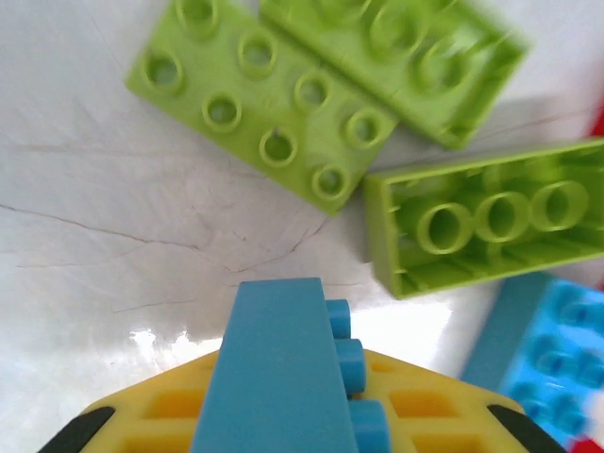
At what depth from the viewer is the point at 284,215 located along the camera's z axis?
0.110 metres

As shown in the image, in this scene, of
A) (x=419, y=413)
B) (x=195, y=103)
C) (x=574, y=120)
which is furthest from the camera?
(x=574, y=120)

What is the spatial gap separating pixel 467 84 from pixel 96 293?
0.393ft

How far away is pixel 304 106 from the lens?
93mm

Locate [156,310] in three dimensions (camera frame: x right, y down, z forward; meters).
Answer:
(-0.042, 0.025, 0.110)

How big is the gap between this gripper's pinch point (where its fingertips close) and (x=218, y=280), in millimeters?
36

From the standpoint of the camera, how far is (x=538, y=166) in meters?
0.097

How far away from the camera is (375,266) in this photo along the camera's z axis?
10.9cm

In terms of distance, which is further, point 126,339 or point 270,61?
point 126,339

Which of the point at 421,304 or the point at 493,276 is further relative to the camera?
the point at 421,304

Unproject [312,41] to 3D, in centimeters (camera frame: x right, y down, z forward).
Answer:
(0.4, -4.6, 9.1)

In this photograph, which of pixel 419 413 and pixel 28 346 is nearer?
pixel 419 413

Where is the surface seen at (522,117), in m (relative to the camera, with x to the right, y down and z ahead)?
(0.070, -0.034, 0.113)

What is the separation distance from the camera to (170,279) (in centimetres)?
10.9

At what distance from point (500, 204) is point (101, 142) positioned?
10.9cm

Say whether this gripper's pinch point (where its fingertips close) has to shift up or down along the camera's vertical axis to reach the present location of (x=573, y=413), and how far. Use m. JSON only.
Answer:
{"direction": "down", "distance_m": 0.021}

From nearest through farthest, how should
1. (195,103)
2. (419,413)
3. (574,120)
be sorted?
(419,413)
(195,103)
(574,120)

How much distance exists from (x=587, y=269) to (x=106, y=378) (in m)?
0.163

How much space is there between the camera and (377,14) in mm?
92

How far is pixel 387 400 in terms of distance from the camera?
0.215 ft

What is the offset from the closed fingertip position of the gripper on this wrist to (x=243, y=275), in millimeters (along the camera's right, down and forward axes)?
(-17, -21, 19)

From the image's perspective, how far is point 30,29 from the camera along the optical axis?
9.2 centimetres

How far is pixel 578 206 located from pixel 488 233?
2.8 centimetres

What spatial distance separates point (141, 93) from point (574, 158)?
0.113 metres

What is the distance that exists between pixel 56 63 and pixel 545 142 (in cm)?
14.3

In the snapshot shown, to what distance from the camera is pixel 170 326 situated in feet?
0.367

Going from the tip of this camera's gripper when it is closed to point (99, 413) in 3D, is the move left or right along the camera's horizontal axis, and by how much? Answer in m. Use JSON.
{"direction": "left", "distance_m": 0.033}
